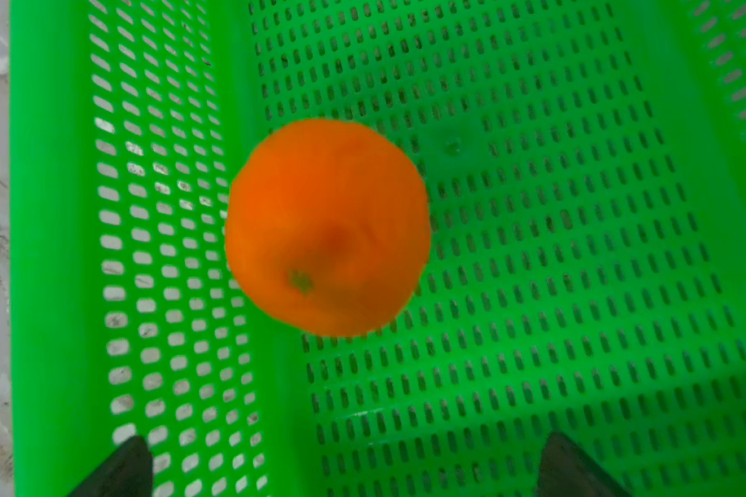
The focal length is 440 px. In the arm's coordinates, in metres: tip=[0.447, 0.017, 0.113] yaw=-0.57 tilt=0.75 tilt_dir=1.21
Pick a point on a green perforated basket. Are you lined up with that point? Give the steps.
Green perforated basket: at (651, 30)
Spot straight below the gripper: (388, 402)
Offset right in the image ≈ 0.118 m
Offset up in the image ≈ 0.147 m
Image right, in the arm's axes = (cos(yaw), sin(yaw)) = (cos(-0.57), sin(-0.57)) = (0.842, -0.540)
Image up, in the arm's axes = (-sin(yaw), cos(yaw)) = (0.540, 0.842)
Move = offset right * image right + offset up * image up = 0.118 * (0.842, -0.540) + 0.147 * (0.540, 0.842) = (0.179, 0.060) m
Target = tip + move = (0.447, 0.017) + (0.179, 0.060) = (0.626, 0.077) m
Length of the move = sqrt(0.179^2 + 0.060^2) = 0.189 m
Lined up (within 0.02 m)? 0.189 >= 0.02, so no
